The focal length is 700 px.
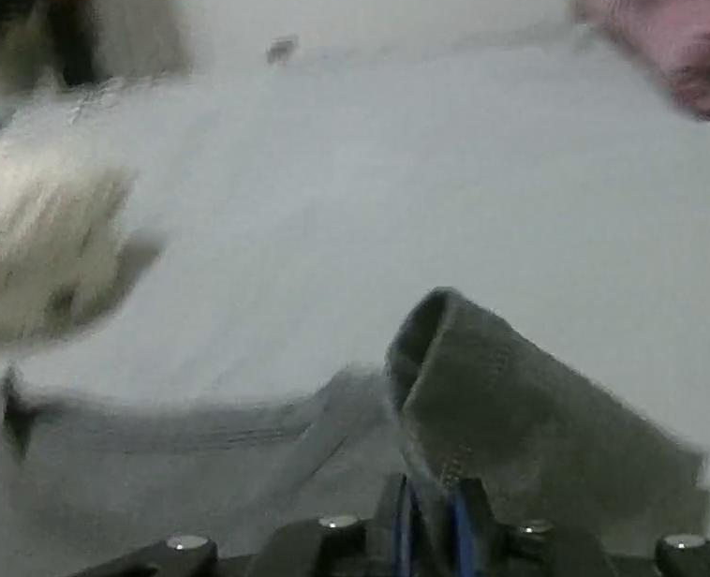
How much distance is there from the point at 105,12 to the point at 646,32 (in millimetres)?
2104

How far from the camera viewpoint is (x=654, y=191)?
1.590ft

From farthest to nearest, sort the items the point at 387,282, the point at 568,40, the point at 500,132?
the point at 568,40 → the point at 500,132 → the point at 387,282

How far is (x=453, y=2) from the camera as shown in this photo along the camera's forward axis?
2.178m

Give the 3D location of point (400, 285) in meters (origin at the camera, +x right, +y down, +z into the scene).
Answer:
(0.028, -0.002, 0.431)

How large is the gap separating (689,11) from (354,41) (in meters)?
1.823

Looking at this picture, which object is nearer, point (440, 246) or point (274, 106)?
point (440, 246)

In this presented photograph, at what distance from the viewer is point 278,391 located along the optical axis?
0.356 m

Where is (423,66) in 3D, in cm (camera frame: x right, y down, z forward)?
(10.1, -34.5, 103.6)

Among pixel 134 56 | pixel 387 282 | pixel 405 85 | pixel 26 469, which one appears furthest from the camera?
pixel 134 56

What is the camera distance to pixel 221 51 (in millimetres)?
2454

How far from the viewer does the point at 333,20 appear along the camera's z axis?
7.580 ft

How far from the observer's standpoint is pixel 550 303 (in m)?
0.377

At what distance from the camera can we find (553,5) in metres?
2.088

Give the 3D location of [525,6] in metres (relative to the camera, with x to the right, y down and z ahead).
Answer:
(0.544, -0.940, 2.119)

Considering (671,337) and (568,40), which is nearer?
(671,337)

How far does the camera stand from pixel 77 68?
94.19 inches

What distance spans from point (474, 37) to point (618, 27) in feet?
1.192

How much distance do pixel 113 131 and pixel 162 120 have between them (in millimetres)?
99

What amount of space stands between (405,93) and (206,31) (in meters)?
1.794

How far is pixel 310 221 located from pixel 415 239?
0.105 metres

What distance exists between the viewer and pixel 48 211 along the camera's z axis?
444 millimetres

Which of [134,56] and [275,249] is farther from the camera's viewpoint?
[134,56]
